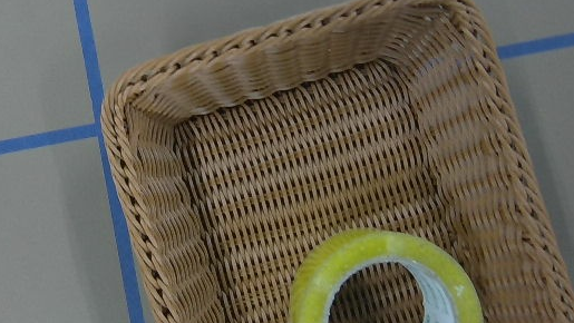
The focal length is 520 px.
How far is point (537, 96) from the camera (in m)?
0.384
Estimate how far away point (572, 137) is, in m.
0.382
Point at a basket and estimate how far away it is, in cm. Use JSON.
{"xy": [270, 159], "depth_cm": 36.9}
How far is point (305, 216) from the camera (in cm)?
36.9
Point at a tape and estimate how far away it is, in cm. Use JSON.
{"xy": [313, 313], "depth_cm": 31.3}
